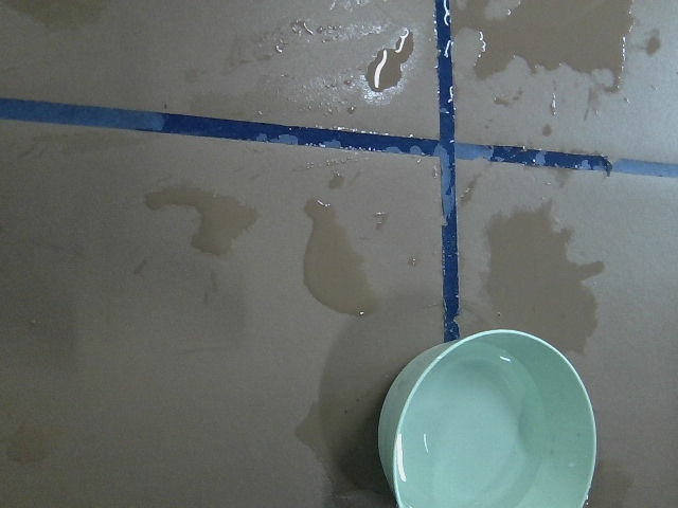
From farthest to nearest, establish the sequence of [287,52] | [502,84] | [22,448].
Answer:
[502,84] > [287,52] > [22,448]

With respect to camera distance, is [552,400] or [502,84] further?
[502,84]

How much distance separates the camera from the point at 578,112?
1.071 feet

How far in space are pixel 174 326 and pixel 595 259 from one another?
0.869 feet

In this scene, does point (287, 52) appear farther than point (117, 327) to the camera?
Yes

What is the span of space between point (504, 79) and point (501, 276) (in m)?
0.123

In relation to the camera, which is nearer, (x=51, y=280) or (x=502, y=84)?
(x=51, y=280)

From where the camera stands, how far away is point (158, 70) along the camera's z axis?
0.792ft

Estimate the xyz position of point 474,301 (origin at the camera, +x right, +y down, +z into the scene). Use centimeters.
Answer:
(8.0, 2.6, 29.3)

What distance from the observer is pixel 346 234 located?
269mm

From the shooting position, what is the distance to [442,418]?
0.273 m

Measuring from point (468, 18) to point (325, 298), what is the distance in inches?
7.65

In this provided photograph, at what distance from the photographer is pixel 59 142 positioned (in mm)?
226

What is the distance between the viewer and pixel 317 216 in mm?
264

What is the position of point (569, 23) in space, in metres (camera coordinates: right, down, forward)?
(0.154, -0.156, 0.328)

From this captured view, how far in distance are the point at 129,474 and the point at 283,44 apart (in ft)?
0.746

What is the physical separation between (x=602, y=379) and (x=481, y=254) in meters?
0.121

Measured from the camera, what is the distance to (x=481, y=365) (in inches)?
10.99

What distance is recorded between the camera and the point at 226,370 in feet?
0.802

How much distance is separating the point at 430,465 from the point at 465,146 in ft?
0.605

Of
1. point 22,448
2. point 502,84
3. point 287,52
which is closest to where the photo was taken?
point 22,448

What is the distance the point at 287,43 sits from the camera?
26.4 cm

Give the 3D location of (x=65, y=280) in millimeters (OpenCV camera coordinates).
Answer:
(-124, 11, 223)
